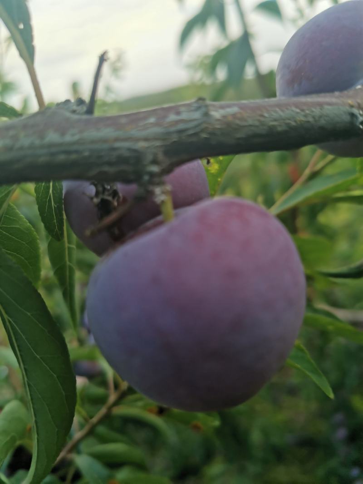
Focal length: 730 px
I need to know which of the plum at x=200, y=305 and the green leaf at x=65, y=267 is farther from the camera.
the green leaf
Tell me how wide the plum at x=200, y=305 is. Give it in mm.
about 46 millimeters
